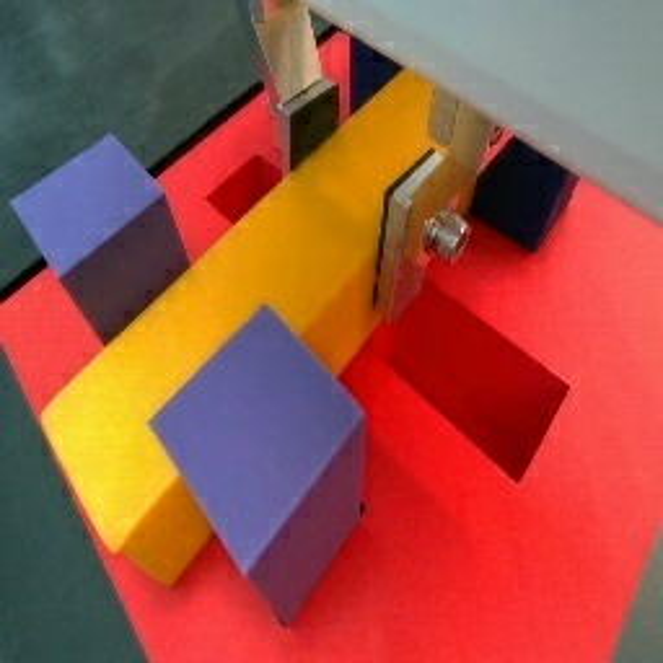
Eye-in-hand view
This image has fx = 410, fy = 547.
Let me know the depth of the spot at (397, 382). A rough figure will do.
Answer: 14 cm.
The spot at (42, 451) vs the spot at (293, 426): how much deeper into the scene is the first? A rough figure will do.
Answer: 13 cm.
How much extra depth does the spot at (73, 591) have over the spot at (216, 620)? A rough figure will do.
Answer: 6 cm.
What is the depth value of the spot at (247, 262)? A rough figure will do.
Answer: 12 cm.
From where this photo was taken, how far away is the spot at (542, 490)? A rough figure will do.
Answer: 12 cm.
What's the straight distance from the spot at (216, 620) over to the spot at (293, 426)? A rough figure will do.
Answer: 6 cm.
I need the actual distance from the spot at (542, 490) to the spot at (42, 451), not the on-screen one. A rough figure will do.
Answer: 23 cm.
